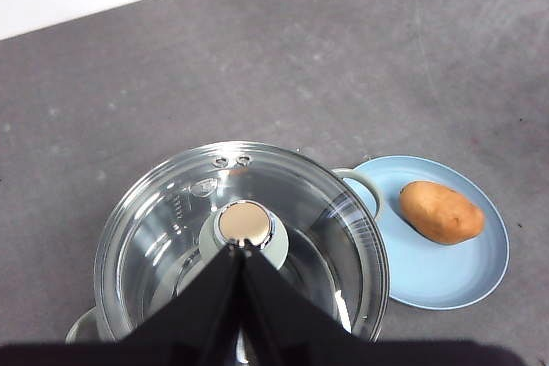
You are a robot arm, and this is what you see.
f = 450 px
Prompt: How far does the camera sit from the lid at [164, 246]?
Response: About 0.435 metres

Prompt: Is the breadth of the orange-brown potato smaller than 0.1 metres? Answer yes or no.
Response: Yes

